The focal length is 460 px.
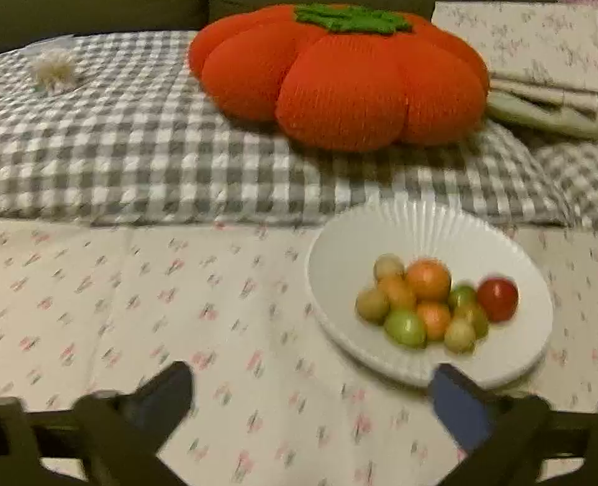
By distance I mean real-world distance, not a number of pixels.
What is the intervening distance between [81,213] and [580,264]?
54.4 cm

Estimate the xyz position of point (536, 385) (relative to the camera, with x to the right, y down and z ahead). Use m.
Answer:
(0.197, 0.117, 0.335)

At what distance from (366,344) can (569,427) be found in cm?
24.9

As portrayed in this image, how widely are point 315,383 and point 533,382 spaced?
7.20 inches

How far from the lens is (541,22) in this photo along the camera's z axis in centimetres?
63.5

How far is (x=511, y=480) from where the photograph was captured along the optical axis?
0.065 m

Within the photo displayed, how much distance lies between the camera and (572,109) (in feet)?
1.902

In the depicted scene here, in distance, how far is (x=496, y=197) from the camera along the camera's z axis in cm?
48.9

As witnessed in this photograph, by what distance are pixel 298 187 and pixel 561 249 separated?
300 millimetres

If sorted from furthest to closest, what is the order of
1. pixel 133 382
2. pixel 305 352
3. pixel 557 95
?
pixel 557 95 > pixel 305 352 > pixel 133 382

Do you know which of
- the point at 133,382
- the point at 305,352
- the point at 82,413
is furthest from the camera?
the point at 305,352

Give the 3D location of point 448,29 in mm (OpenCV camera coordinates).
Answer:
(257, -376, 718)

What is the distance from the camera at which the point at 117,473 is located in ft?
0.217

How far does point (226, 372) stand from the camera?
335mm

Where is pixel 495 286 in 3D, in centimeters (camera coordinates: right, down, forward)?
(16.2, 3.5, 35.7)

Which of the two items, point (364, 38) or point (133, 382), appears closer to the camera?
point (133, 382)

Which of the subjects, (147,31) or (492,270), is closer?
(492,270)

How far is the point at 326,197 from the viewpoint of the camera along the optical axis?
0.467 meters

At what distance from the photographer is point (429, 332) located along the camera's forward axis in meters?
0.343

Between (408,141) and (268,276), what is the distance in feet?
0.696

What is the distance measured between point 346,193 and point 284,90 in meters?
0.122

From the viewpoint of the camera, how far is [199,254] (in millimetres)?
434
